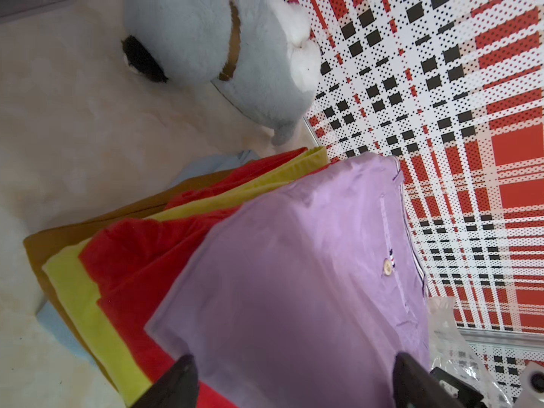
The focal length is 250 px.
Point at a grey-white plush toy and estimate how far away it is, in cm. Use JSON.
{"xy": [241, 44], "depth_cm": 29.5}
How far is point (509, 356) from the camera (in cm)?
82.9
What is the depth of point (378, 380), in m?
0.094
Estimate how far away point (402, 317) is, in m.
0.273
